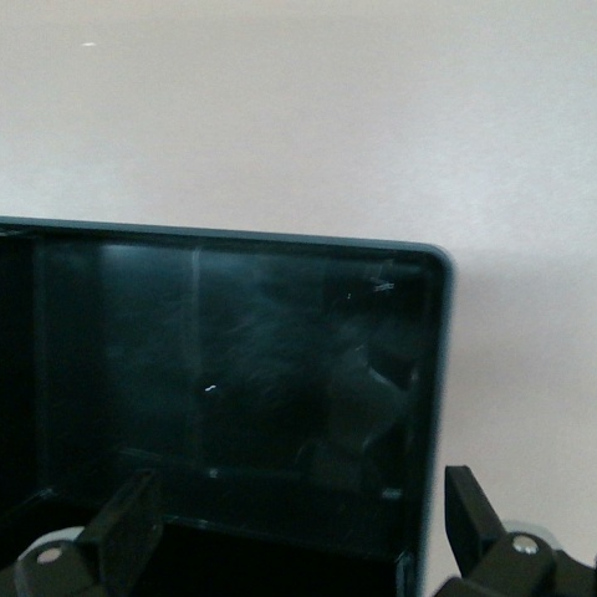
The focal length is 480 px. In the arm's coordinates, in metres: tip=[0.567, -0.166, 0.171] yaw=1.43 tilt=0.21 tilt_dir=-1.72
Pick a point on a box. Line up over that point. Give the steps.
Box: pixel (253, 367)
Where the gripper would land: (369, 357)
Offset right in the image ~ -0.086 m
Offset up in the image ~ -0.009 m
Image right, in the arm's axes = (cos(yaw), sin(yaw)) = (cos(1.43), sin(1.43)) = (0.140, 0.990)
Image up, in the arm's axes = (-sin(yaw), cos(yaw)) = (-0.990, 0.140)
Move = offset right * image right + offset up * image up = -0.086 * (0.140, 0.990) + (-0.009) * (-0.990, 0.140) = (-0.003, -0.086) m
Goal = tip + move = (0.567, -0.166) + (-0.003, -0.086) = (0.564, -0.252) m
Distance to move = sqrt((-0.003)**2 + (-0.086)**2) = 0.086 m
Lined up to begin with (within 0.02 m)? 0.086 >= 0.02, so no
